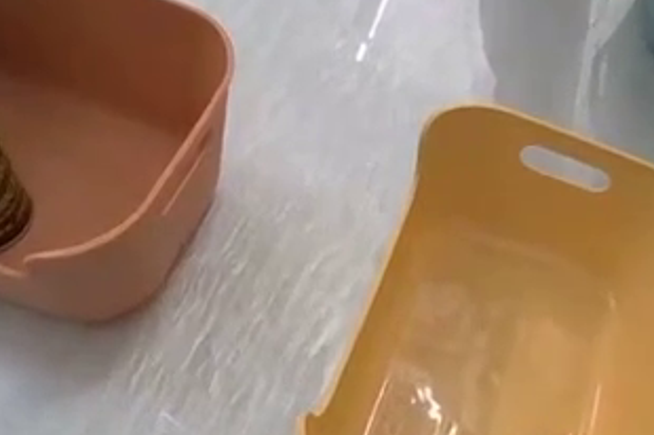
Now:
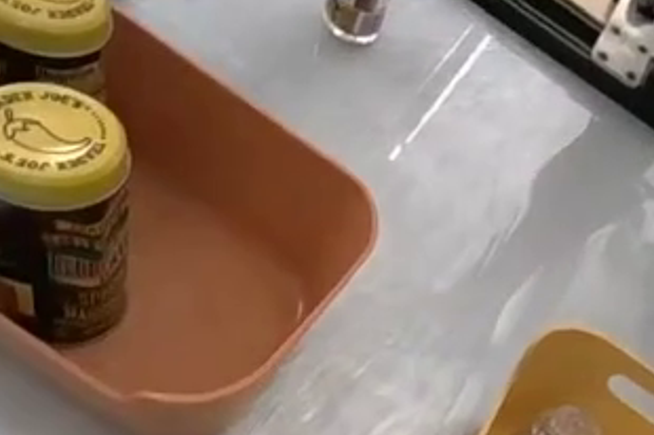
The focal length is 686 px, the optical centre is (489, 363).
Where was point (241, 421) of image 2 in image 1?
[173, 287]
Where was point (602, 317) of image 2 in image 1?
[527, 109]
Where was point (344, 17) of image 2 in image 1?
out of view
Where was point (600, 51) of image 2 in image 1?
out of view
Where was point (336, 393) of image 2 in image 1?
[262, 242]
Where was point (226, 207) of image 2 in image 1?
[102, 88]
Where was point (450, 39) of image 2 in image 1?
out of view
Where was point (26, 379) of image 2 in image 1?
out of view
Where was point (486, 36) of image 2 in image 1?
out of view
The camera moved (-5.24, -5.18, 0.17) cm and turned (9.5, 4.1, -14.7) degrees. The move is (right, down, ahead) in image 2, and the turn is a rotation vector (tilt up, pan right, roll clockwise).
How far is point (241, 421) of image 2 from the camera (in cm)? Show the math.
Match in image 1: (173, 287)
Lens distortion: small
With the camera's turn undone = (173, 287) rotated by (-9.5, -4.1, 14.7) degrees = (133, 314)
Parallax in x = 133 - 241 = -108 px
Pixels from centre = 133 - 489 = -356 px
Depth = (focal length · move right - pixels from centre · move ahead) / parallax = (686 · (-5.24) - (-356) · 0.17) / (-108) = (-3594.64 - (-60.52)) / (-108) = -3534.12 / (-108) = 32.7 cm
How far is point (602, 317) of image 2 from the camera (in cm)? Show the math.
Match in image 1: (527, 109)
Lens distortion: small
With the camera's turn undone = (527, 109) rotated by (-9.5, -4.1, 14.7) degrees = (524, 242)
Parallax in x = 524 - 602 = -78 px
Pixels from centre = 524 - 489 = 35 px
Depth = (focal length · move right - pixels from centre · move ahead) / parallax = (686 · (-5.24) - 35 · 0.17) / (-78) = (-3594.64 - 5.95) / (-78) = -3600.59 / (-78) = 46.2 cm
